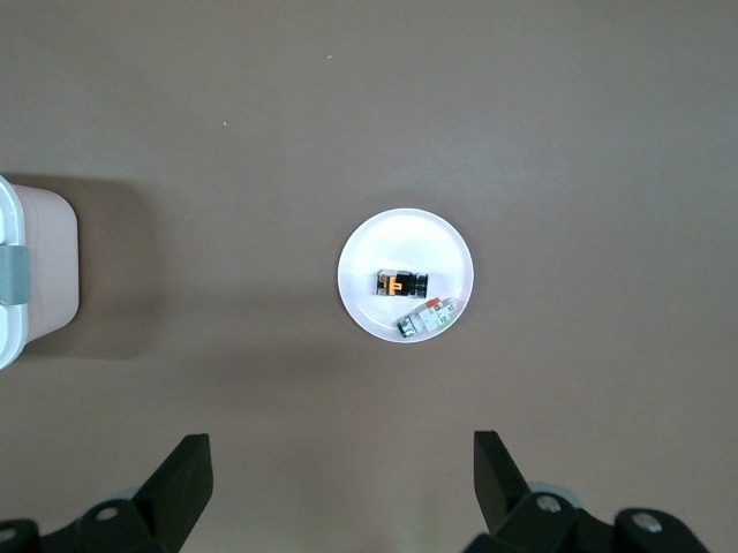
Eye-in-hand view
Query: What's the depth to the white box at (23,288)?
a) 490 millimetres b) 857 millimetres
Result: a)
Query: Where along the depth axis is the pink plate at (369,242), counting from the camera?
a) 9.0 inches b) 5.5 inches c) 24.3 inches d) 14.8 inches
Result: c)
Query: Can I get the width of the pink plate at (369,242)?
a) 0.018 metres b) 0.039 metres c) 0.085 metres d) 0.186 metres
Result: d)
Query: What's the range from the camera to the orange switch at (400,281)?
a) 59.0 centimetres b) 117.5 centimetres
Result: a)
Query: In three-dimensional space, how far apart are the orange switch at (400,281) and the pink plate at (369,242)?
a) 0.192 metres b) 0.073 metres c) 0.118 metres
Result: b)
